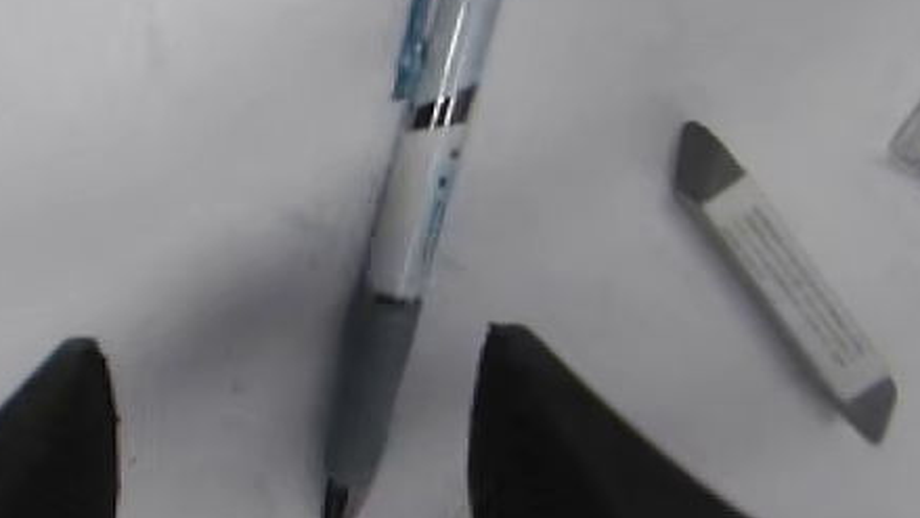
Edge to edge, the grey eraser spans 1.1 cm.
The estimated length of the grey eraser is 6.4 cm.
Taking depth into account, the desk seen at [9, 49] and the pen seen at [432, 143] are 7.5 cm apart.
